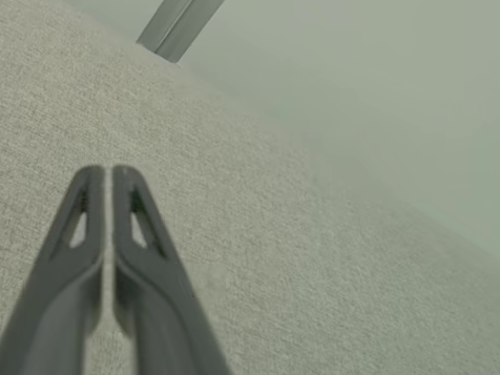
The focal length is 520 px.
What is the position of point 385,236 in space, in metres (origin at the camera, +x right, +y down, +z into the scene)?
(0.102, 0.037, 0.450)

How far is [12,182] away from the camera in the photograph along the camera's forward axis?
21.4 cm

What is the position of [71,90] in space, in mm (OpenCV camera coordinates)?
(-104, -59, 291)

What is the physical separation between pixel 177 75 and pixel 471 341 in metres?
0.29

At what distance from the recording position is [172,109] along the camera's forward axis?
0.36 metres

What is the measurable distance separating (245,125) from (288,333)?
0.666ft

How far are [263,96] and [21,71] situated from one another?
60.0 cm

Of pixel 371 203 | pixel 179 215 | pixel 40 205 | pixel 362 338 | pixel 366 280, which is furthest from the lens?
pixel 371 203

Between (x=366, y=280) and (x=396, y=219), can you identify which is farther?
(x=396, y=219)

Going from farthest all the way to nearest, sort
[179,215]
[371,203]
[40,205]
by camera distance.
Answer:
[371,203] → [179,215] → [40,205]

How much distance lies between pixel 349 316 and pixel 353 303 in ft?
0.05

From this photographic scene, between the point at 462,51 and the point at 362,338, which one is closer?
the point at 362,338

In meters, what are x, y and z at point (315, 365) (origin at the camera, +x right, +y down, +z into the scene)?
(0.030, 0.087, 0.278)

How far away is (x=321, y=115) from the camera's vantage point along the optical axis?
0.89 m

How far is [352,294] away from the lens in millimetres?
344

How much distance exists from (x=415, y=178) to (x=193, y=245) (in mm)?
813

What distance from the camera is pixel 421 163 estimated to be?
100.2cm

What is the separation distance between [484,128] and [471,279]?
0.53 meters

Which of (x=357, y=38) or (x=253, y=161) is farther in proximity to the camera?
(x=357, y=38)

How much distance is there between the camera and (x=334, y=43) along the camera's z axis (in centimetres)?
81.5

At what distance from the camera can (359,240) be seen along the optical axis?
1.340 ft

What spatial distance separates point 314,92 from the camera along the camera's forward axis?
0.86 meters
